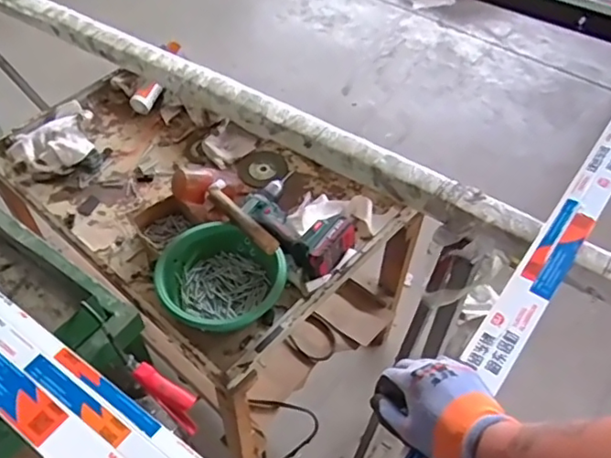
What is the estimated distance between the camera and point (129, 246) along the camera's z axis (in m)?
1.136

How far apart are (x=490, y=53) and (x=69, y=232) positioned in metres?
2.121

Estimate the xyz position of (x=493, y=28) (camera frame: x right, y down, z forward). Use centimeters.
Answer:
(83.7, -89.5, 270.7)

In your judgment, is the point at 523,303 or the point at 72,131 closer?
the point at 523,303

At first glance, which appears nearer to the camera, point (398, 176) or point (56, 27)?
point (398, 176)

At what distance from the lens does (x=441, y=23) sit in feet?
8.896

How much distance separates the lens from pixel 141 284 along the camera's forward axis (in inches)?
41.65

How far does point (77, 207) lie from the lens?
1.188 m

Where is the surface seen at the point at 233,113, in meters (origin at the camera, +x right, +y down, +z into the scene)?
(-0.130, -0.205, 1.035)

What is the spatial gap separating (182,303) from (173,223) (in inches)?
7.81

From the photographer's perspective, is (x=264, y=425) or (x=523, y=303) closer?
(x=523, y=303)

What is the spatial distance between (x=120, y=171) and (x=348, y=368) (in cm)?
83.6

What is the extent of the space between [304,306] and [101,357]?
35.5 cm

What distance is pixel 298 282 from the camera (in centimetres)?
105.4

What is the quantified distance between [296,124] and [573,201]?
43.7 cm

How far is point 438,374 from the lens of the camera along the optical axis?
57.5 centimetres

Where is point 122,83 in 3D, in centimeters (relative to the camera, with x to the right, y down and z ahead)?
(-45.1, -35.5, 140.3)

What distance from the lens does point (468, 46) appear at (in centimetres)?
263.6

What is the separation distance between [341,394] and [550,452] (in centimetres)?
116.1

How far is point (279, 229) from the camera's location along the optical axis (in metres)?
1.095

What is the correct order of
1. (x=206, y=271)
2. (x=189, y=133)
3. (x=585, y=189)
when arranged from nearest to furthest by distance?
(x=585, y=189) < (x=206, y=271) < (x=189, y=133)

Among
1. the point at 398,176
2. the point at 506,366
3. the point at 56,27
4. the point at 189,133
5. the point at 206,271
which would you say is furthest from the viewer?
the point at 189,133

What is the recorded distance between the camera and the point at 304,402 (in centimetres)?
153.5
